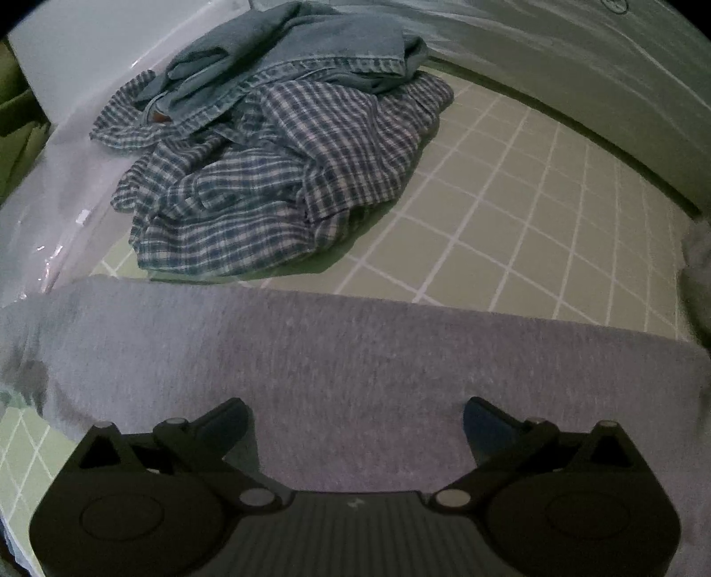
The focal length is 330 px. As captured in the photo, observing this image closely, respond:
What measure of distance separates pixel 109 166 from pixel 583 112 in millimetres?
508

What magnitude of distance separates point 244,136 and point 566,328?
0.838 ft

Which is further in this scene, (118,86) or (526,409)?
(118,86)

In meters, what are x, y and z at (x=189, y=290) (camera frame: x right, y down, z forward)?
(-0.097, -0.017, 0.177)

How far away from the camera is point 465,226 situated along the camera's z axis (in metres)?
0.20

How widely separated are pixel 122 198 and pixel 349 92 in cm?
20.0

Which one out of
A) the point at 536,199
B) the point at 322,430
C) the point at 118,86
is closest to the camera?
the point at 322,430

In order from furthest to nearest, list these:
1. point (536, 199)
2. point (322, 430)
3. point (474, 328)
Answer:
1. point (536, 199)
2. point (474, 328)
3. point (322, 430)

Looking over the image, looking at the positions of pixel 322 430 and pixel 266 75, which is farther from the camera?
pixel 266 75

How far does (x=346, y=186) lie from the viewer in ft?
0.56

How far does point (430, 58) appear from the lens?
303mm

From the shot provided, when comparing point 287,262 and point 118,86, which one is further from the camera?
point 118,86

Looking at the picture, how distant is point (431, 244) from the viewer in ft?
0.62

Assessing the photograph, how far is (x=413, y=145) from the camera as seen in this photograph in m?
0.21

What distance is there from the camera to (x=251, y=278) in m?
0.18

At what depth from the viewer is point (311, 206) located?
0.584 ft

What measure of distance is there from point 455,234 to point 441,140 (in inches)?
4.17

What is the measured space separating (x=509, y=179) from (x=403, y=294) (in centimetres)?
13.9

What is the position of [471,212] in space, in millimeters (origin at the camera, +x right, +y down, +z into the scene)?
(78, -71, 201)

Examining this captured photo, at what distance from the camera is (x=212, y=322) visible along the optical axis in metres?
0.17

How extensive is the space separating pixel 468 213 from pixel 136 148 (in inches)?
12.30

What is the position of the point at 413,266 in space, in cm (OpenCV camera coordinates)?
(3.4, -3.0, 18.2)

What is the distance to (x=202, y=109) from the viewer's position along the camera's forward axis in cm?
20.3
